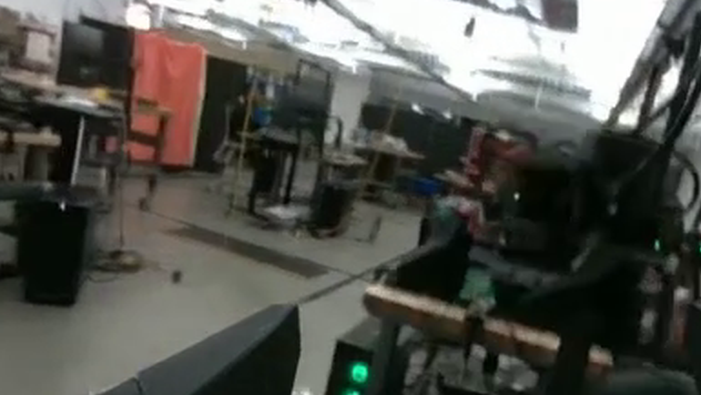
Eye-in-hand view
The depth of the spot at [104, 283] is 3.77 meters.
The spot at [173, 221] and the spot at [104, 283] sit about 1.61 meters from each other.
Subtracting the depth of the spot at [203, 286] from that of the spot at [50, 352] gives -1.15 meters.
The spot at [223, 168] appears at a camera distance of 5.94 meters.
